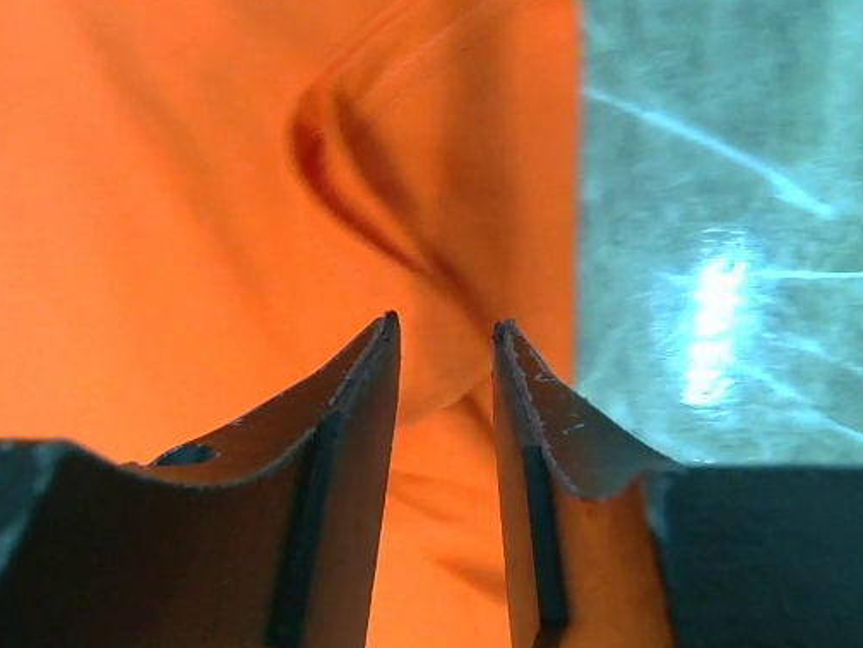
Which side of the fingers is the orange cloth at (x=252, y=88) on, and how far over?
Left 58 mm.
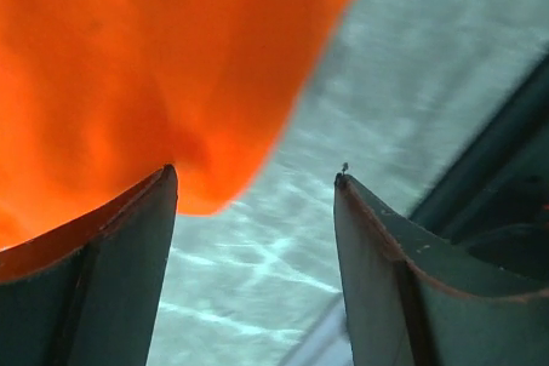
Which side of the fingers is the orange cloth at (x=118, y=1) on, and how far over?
Left 39 mm.
